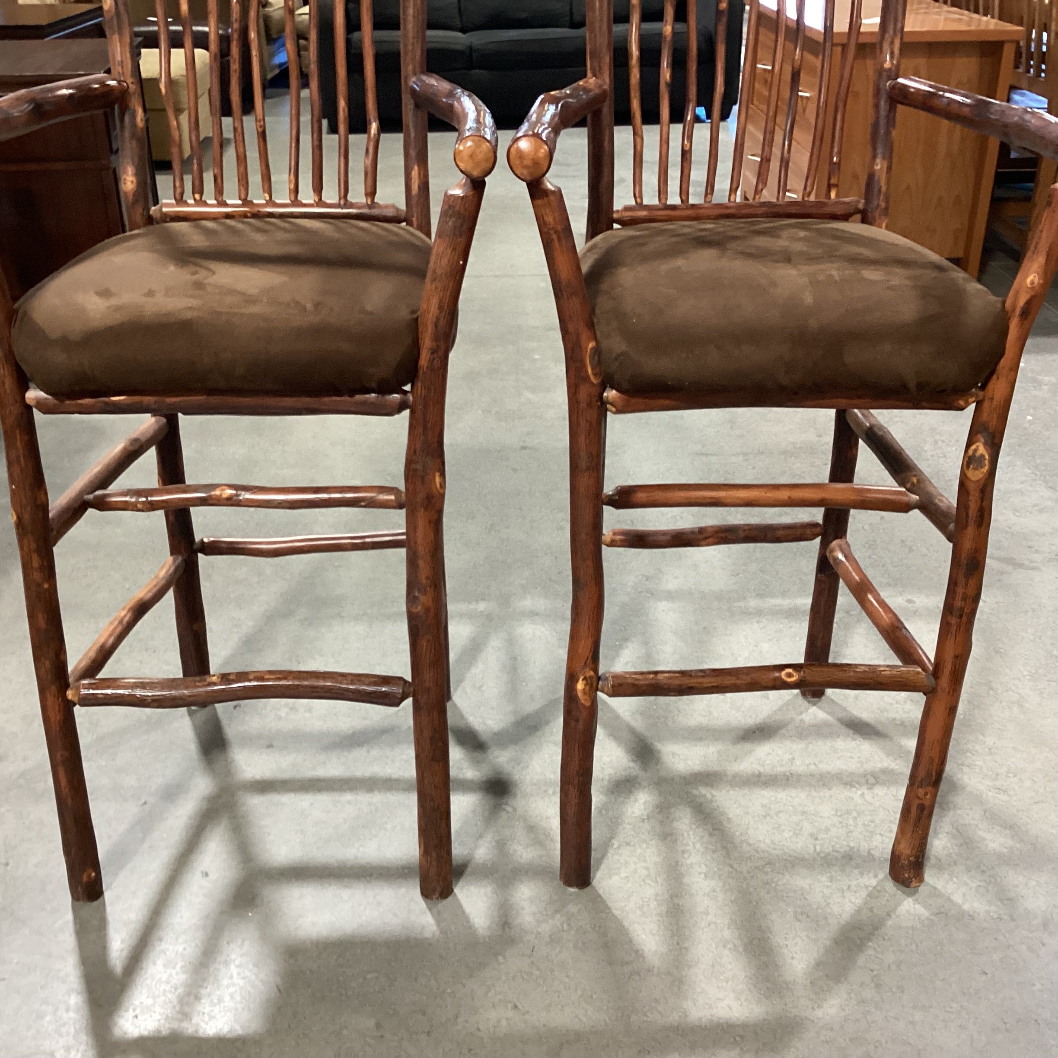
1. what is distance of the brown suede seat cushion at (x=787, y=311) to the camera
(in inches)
79.9
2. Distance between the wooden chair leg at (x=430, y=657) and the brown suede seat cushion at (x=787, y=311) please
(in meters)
0.636
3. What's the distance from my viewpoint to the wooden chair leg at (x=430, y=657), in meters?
2.184
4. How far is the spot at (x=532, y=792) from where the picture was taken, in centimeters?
255.5
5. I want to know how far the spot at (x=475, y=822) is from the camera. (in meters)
2.491
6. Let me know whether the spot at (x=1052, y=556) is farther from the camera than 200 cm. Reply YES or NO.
YES
